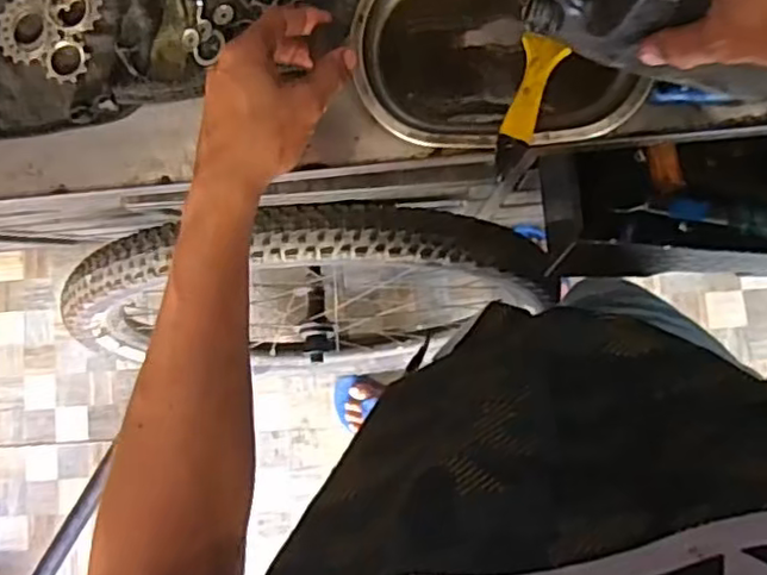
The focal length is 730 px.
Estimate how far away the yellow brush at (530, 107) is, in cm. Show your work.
Edges: (548, 37), (511, 182)
Physical size across the view: about 10.8 cm
Size in the image = sqrt((548 - 511)^2 + (182 - 37)^2) = 150 px
Depth = focal length * physical size / size in the image = 730 * 10.8 / 150 = 52.6 cm
